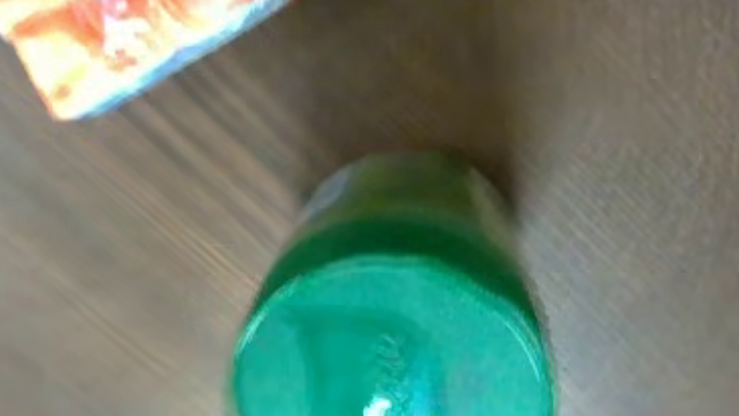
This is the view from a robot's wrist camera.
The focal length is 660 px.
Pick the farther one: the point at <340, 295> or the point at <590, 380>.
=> point at <590, 380>
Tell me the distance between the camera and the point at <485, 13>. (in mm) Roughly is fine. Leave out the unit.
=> 186
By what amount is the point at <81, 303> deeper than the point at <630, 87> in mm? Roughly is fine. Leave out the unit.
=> 35
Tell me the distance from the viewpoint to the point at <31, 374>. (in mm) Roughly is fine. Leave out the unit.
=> 236
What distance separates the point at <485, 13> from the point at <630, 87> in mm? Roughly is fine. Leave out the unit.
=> 45
